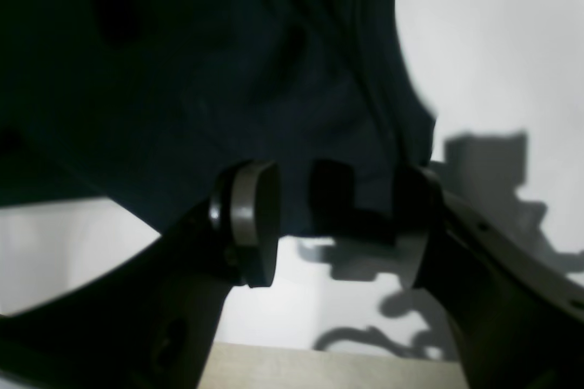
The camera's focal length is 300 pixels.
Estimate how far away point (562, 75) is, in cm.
16.3
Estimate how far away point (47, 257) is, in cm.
22.8
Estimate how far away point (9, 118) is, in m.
0.185
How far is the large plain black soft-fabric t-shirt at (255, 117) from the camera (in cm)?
18.9
